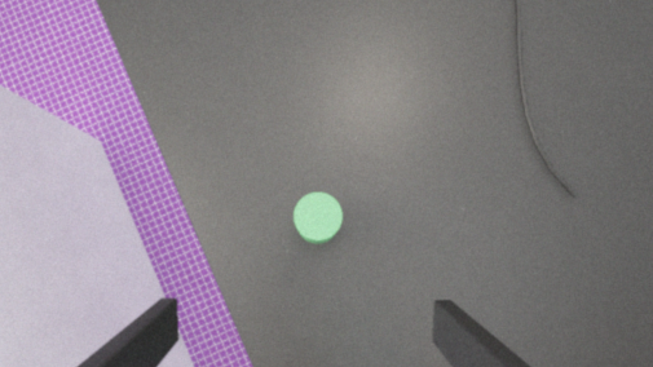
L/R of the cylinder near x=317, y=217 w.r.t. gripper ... right
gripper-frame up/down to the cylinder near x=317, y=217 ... up 0.5 inches
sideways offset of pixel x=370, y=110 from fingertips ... right 3.3 inches
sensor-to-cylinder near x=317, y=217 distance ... 17.1 inches
